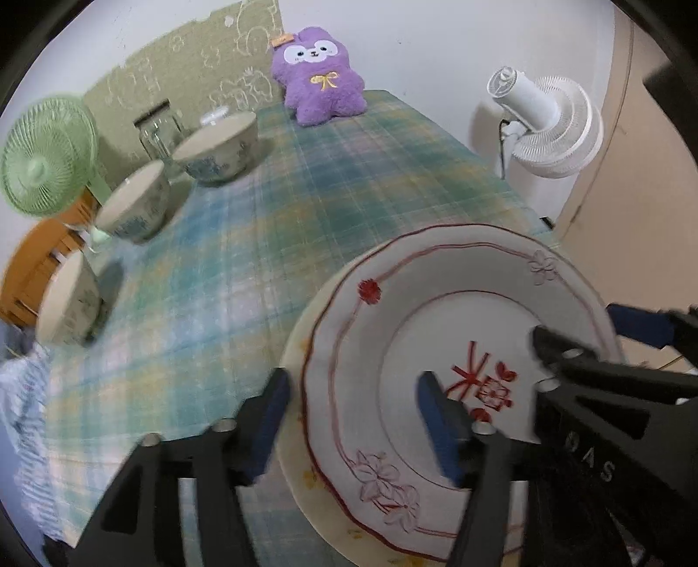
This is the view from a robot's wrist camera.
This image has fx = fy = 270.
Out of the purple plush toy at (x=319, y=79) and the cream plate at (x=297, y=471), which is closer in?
cream plate
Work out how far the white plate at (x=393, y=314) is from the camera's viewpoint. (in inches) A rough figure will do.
6
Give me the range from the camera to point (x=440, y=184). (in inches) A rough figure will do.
10
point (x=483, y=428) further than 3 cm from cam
yes
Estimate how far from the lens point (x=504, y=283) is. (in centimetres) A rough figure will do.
14
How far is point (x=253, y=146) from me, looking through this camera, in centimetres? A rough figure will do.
28
